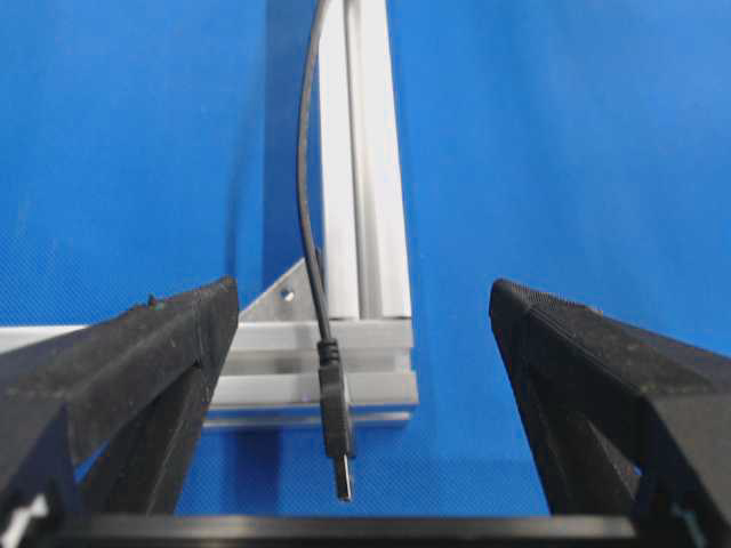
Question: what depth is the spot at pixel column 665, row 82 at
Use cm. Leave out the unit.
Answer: 35.0

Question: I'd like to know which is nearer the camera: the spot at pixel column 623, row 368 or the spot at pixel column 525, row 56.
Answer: spot at pixel column 623, row 368

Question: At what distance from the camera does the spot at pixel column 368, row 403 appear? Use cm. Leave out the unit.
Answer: 24.0

